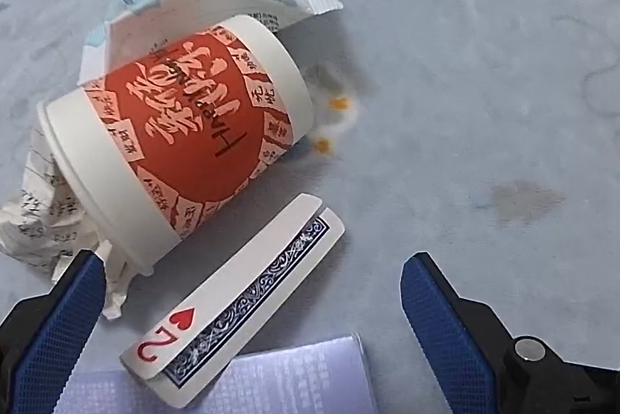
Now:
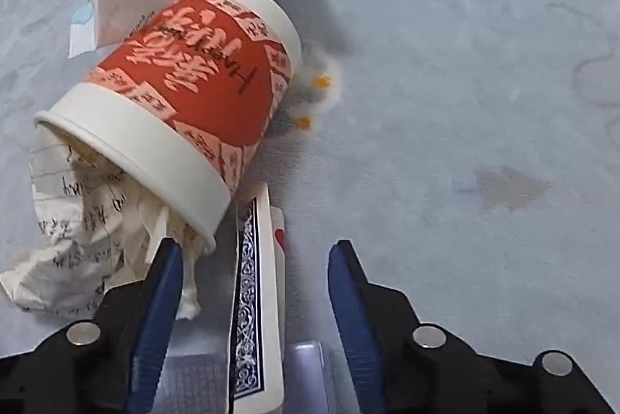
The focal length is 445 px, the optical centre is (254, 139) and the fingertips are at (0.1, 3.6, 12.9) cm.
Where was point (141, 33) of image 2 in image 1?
[151, 61]
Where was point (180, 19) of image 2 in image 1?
[192, 60]
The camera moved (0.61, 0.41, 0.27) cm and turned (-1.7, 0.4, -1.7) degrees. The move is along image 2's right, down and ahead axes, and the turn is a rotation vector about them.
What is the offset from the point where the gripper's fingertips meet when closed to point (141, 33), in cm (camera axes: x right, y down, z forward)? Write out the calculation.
Same point in image 1: (151, 61)
Lens distortion: too large to triangulate
Depth ≈ 14.3 cm
Right of the camera ≈ -3.8 cm
Down from the camera ≈ -3.5 cm
Offset = (right, down, depth) − fingertips = (-3.8, -3.5, 14.3) − (0.1, 3.6, 12.9) = (-3.9, -7.1, 1.4) cm
Between the fingers? no
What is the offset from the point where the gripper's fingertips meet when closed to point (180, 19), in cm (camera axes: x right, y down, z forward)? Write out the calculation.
Same point in image 1: (192, 60)
Lens distortion: too large to triangulate
Depth ≈ 14.1 cm
Right of the camera = (x − centre x) × depth ÷ focal length = (180 − 254) × 14.1 ÷ 445 = -2.3 cm
Down from the camera = (y − centre y) × depth ÷ focal length = (19 − 139) × 14.1 ÷ 445 = -3.8 cm
Offset = (right, down, depth) − fingertips = (-2.3, -3.8, 14.1) − (0.1, 3.6, 12.9) = (-2.4, -7.4, 1.2) cm
Between the fingers? no
